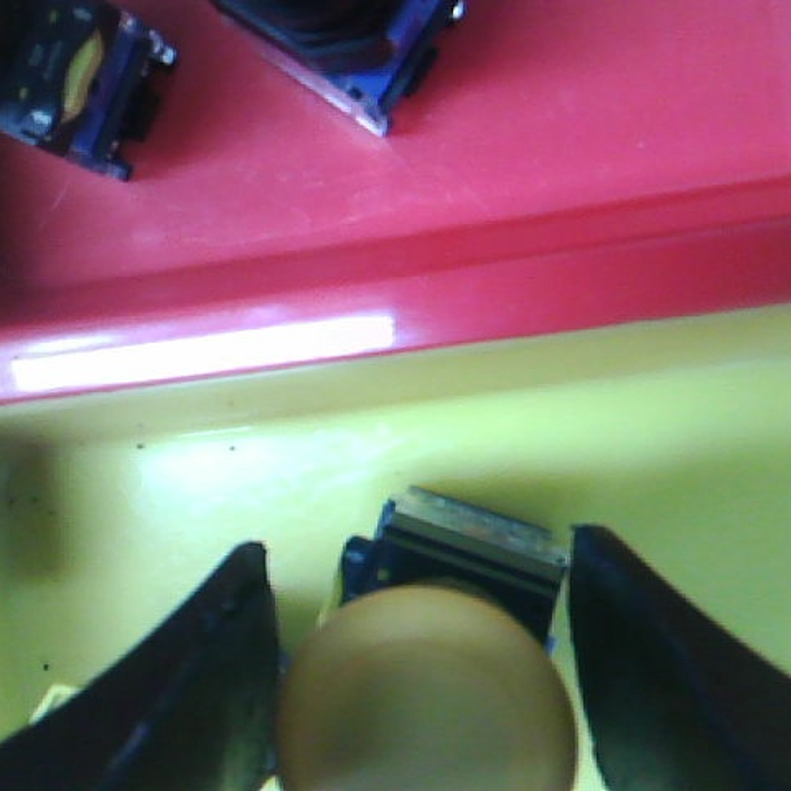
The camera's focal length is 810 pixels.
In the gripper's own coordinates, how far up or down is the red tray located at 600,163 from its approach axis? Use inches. Up by 2.1 in.
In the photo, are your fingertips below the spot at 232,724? No.
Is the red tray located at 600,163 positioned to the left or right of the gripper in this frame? Right.
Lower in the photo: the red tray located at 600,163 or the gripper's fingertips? The gripper's fingertips.
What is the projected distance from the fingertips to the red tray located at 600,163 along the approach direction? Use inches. 2.8 in.
